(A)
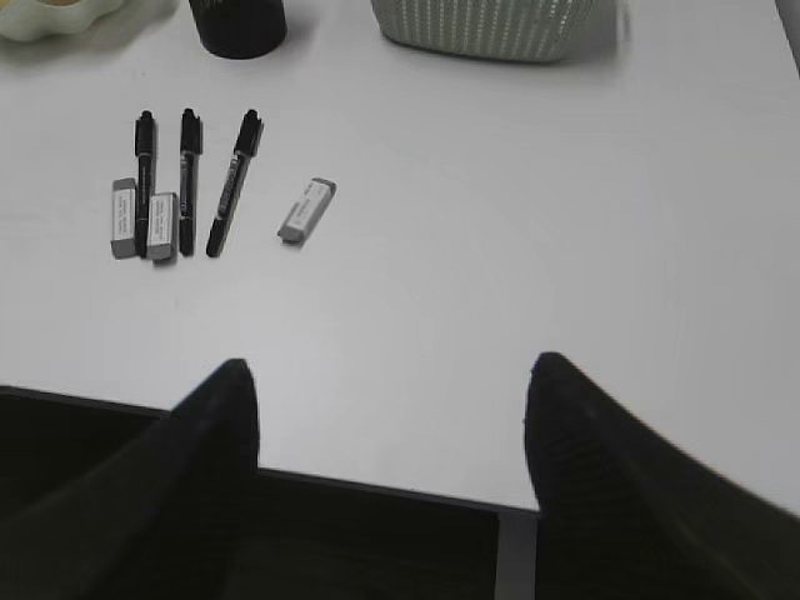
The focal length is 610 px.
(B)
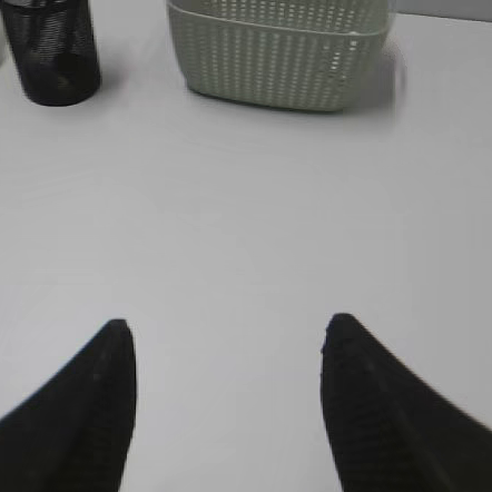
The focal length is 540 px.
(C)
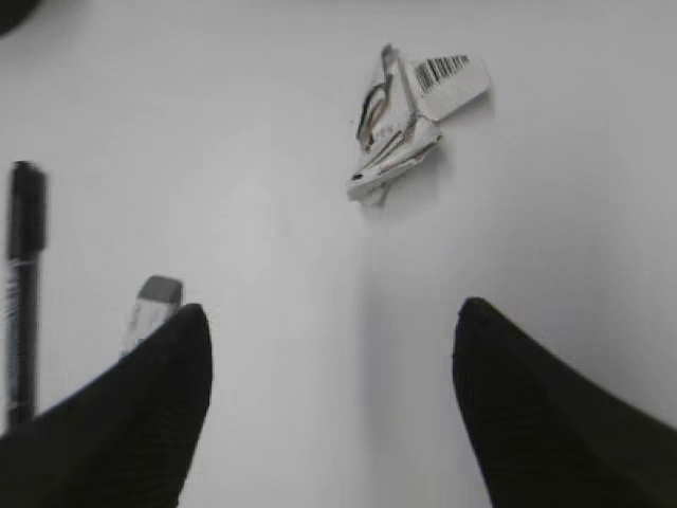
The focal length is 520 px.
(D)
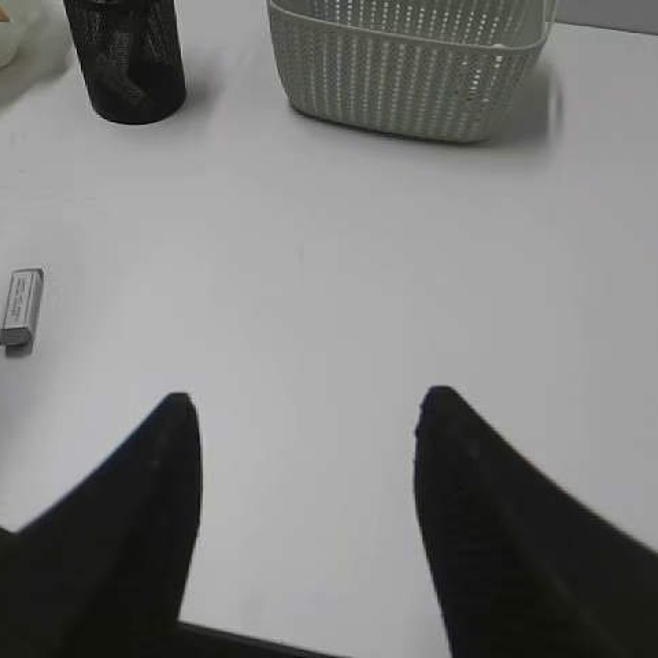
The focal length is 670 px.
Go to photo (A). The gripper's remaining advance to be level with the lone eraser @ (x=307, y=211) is thirty centimetres.
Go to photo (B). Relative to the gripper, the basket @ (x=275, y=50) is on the right.
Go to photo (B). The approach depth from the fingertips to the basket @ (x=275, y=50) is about thirty-nine centimetres.
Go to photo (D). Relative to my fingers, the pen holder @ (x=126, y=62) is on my left.
